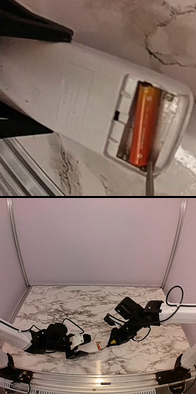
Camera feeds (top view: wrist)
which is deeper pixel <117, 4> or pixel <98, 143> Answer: Pixel <117, 4>.
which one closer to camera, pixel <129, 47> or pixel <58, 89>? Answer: Pixel <58, 89>.
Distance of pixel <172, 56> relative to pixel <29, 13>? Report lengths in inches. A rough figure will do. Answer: Approx. 4 in.
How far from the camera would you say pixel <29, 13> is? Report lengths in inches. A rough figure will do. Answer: Approx. 6 in.
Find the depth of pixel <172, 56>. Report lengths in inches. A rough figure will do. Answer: Approx. 7 in.
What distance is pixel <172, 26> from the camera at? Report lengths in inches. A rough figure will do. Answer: Approx. 7 in.
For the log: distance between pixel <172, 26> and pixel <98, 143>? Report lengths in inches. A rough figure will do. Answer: Approx. 4 in.
